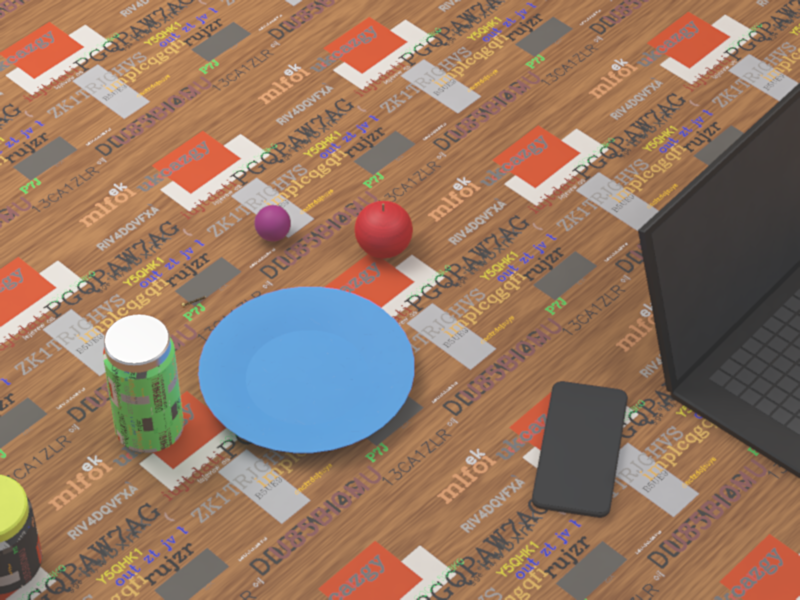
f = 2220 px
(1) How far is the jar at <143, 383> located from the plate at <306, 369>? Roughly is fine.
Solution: 0.2 meters.
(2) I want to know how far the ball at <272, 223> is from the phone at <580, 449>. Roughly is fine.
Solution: 0.4 meters.
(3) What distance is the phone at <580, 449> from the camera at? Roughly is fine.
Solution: 2.2 meters.
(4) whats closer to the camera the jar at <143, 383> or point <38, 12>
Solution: The jar at <143, 383>.
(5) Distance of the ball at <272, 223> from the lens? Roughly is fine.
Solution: 2.4 meters.
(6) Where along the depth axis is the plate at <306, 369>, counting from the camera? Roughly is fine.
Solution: 2.3 meters.
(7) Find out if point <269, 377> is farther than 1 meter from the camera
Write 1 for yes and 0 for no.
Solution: 1
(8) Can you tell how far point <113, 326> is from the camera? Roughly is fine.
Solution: 2.1 meters.
